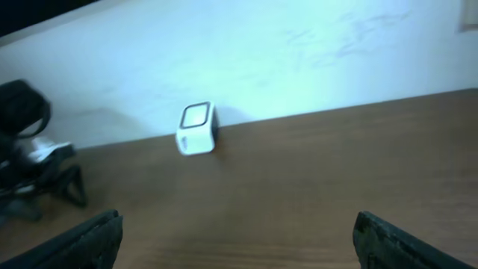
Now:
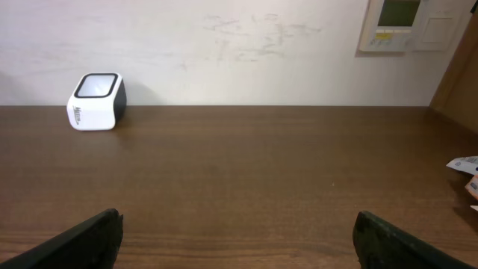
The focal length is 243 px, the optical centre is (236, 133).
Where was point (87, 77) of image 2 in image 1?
[187, 109]
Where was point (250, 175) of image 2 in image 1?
[346, 185]
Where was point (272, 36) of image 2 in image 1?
[350, 35]
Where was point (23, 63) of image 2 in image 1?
[141, 105]
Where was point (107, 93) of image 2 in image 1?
[204, 121]
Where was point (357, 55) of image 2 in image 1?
[461, 31]
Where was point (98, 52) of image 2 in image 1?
[192, 86]
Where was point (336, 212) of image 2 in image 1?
[457, 223]
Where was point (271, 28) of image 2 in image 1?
[347, 28]
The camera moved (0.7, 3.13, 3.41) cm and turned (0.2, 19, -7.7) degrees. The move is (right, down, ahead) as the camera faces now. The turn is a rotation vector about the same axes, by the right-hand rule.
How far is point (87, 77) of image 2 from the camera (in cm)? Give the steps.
Match in image 1: (187, 109)
Lens distortion: small
With the camera's turn undone = (187, 109) rotated by (-0.2, -19, 7.7) degrees = (98, 94)
Parallax in y = 94 - 77 = 17 px
Pixels from centre = 94 - 133 = -39 px
Depth = (focal length × move down - pixels from centre × move ahead) / parallax = (243 × 3.13 - (-39) × 3.41) / 17 = (760.59 - (-132.99)) / 17 = 893.58 / 17 = 52.6 cm
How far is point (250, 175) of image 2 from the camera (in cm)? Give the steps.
Match in image 1: (346, 185)
Lens distortion: small
With the camera's turn undone = (346, 185) rotated by (-0.2, -19, 7.7) degrees = (252, 190)
Parallax in y = 190 - 175 = 15 px
Pixels from centre = 190 - 133 = 57 px
Depth = (focal length × move down - pixels from centre × move ahead) / parallax = (243 × 3.13 - 57 × 3.41) / 15 = (760.59 - 194.37) / 15 = 566.22 / 15 = 37.7 cm
